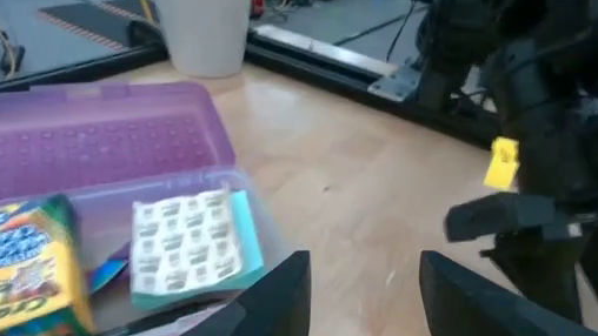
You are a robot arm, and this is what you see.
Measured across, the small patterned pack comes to 63 mm.
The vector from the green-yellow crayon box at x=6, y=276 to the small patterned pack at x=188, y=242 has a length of 92 mm.
